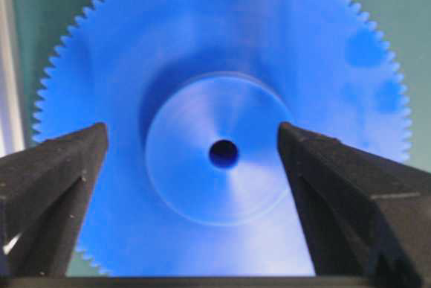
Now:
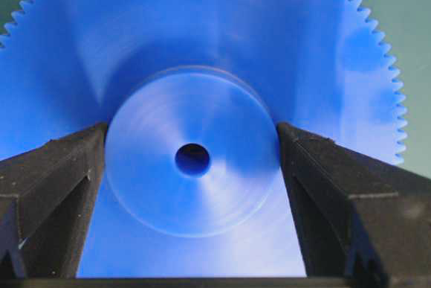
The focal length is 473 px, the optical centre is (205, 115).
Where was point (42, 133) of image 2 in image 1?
hidden
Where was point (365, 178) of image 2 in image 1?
on the gripper
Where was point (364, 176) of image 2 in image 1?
on the gripper
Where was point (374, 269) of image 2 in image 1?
on the gripper
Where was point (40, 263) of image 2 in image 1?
on the gripper
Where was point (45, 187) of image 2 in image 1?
on the gripper
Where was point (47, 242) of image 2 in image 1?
on the gripper
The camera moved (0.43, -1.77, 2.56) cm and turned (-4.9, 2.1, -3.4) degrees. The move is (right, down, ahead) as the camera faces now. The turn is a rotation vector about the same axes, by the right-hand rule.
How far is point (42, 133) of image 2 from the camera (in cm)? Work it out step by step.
Same point in image 1: hidden, so can't triangulate
Depth ≈ 17.4 cm
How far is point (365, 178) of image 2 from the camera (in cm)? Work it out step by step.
Same point in image 1: it moves with the camera, so can't triangulate
Depth ≈ 10.7 cm
